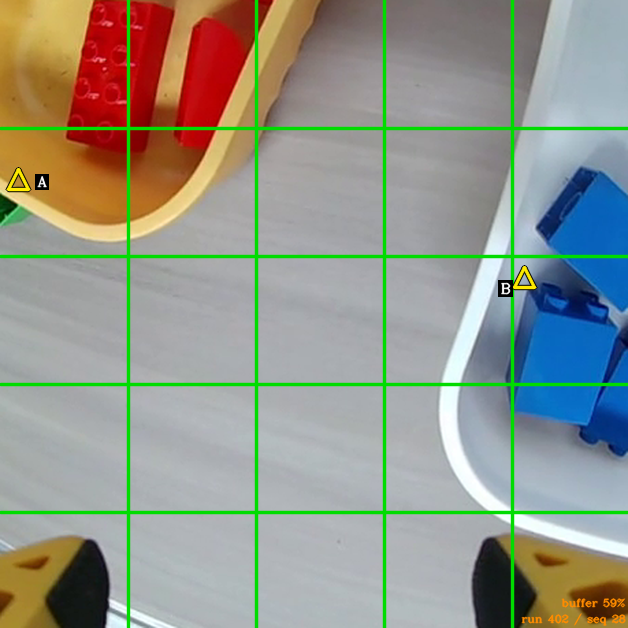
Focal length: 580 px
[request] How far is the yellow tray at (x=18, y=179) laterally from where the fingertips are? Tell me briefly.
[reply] For the yellow tray at (x=18, y=179): 10.9 centimetres left.
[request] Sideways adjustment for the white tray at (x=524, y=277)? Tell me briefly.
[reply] Approximately 8.4 centimetres right.
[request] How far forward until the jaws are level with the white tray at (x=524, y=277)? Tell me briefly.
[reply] The white tray at (x=524, y=277): 13.1 centimetres.
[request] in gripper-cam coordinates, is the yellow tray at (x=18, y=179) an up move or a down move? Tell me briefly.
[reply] Direction: up.
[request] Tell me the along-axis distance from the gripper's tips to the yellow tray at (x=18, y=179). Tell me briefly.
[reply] About 13.6 centimetres, forward only.
